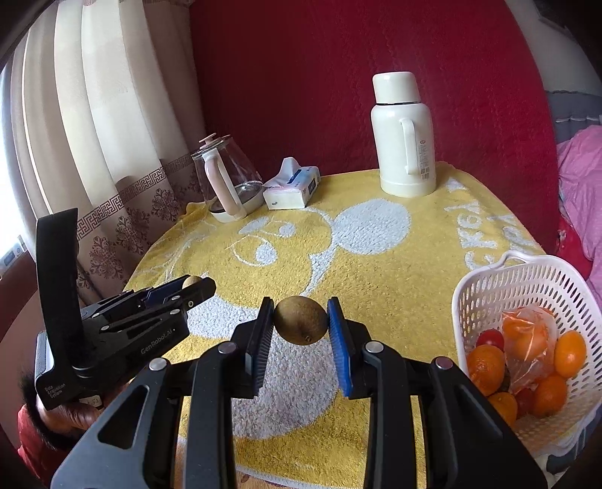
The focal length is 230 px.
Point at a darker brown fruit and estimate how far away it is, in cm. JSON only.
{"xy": [300, 320], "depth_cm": 11.0}
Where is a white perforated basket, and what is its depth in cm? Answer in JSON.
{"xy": [489, 286], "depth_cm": 15.1}
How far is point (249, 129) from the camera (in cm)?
98.3
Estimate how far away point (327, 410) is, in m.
0.17
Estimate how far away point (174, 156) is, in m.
0.83
